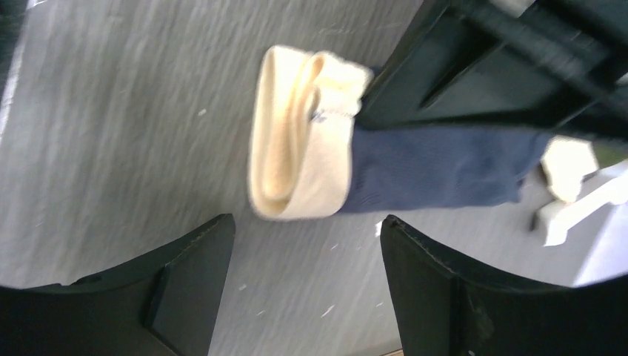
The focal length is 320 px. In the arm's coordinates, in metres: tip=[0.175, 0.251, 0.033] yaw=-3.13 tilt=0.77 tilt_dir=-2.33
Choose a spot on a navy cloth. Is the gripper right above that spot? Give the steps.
Navy cloth: pixel (423, 167)
Where the gripper would land: (281, 205)
Error right in the image ≈ 0.081 m
Error up in the image ≈ 0.012 m
Image right, in the arm's axes = (cos(yaw), sin(yaw)) = (cos(-3.13), sin(-3.13)) = (-1.000, -0.012)
Image up, in the arm's axes = (-sin(yaw), cos(yaw)) = (0.012, -1.000)
Move = error right * image right + error up * image up = 0.081 * (-1.000, -0.012) + 0.012 * (0.012, -1.000) = (-0.081, -0.013) m
New position = tip + move = (0.175, 0.251) + (-0.081, -0.013) = (0.094, 0.238) m
Length of the move = sqrt((-0.081)^2 + (-0.013)^2) = 0.082 m
Lined up (within 0.02 m)? 0.082 >= 0.02, so no
